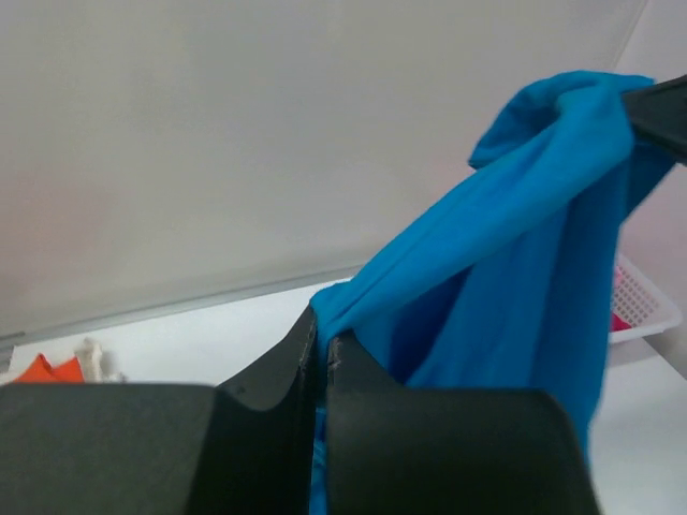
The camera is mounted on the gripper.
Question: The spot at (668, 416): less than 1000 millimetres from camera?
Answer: yes

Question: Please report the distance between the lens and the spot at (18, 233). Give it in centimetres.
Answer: 60.7

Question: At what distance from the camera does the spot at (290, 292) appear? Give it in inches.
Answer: 32.9

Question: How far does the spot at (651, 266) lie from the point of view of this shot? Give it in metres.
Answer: 0.787

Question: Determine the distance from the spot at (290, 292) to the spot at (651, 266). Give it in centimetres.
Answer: 68.9

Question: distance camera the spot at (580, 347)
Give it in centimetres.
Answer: 22.7

